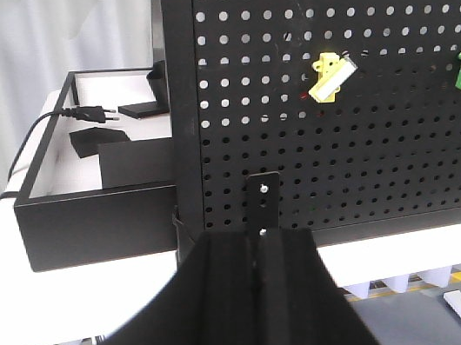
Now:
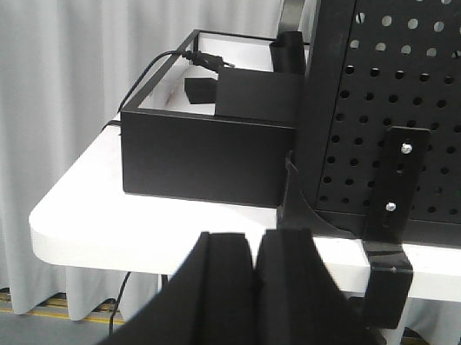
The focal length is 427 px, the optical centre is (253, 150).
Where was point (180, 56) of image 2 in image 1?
[60, 116]
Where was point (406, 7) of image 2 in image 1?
[237, 91]
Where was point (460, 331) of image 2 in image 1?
hidden
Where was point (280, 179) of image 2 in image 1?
[173, 227]
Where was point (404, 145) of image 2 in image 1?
[261, 186]
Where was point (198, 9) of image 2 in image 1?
[68, 37]
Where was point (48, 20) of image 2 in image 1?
out of view
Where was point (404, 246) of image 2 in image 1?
hidden
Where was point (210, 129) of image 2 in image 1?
[101, 202]
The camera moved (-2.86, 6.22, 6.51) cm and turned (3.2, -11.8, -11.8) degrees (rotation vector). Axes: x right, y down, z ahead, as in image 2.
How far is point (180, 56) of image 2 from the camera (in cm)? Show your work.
Match in image 1: (60, 116)
Lens distortion: small
With the camera's turn undone = (60, 116) rotated by (-3.2, 11.8, 11.8) degrees = (166, 114)
Parallax in y = 114 − 56 = 58 px
Pixels from centre = 114 − 150 = -36 px
Depth = (focal length × move down − pixels from centre × move ahead) ÷ parallax = (427 × 6.22 − (-36) × 6.51) ÷ 58 = (2655.94 − (-234.36)) ÷ 58 = 2890.3 ÷ 58 = 49.8 cm
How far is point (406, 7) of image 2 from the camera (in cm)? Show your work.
Match in image 1: (237, 91)
Lens distortion: small
With the camera's turn undone = (237, 91) rotated by (-3.2, 11.8, 11.8) degrees = (335, 121)
Parallax in y = 121 − 7 = 114 px
Pixels from centre = 121 − 150 = -29 px
Depth = (focal length × move down − pixels from centre × move ahead) ÷ parallax = (427 × 6.22 − (-29) × 6.51) ÷ 114 = (2655.94 − (-188.79)) ÷ 114 = 2844.73 ÷ 114 = 25.0 cm
